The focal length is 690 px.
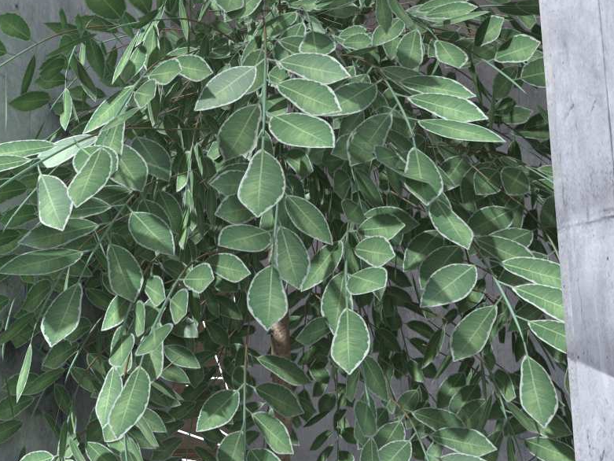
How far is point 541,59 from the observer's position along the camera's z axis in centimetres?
72

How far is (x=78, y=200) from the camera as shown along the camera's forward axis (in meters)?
0.63

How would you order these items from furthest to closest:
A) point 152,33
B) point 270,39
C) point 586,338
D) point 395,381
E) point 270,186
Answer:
point 395,381 > point 270,39 > point 152,33 > point 270,186 > point 586,338

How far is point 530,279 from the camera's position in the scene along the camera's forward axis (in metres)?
0.65

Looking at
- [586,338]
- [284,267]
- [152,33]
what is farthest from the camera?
[152,33]

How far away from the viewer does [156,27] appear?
0.84m

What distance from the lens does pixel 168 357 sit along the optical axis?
102 centimetres

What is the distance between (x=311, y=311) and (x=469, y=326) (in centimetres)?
65

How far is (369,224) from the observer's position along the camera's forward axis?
685 millimetres

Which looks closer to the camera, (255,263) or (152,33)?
(152,33)

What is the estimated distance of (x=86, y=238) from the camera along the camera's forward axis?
3.47 ft

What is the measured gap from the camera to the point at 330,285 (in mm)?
683

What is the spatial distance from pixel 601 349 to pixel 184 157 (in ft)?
1.83

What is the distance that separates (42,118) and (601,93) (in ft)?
2.71

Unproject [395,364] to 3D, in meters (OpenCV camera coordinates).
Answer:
(0.16, 0.24, 1.23)

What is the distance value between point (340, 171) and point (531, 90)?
3779mm

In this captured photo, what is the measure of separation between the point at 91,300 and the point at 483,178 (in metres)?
0.59

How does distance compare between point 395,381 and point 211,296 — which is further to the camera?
point 395,381

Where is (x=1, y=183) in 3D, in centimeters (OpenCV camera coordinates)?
(-32, -5, 75)

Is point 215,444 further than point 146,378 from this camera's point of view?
Yes

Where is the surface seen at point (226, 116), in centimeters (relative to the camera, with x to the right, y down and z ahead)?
(-13, -18, 116)

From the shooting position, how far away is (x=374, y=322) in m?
1.29

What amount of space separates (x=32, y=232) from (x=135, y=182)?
13cm
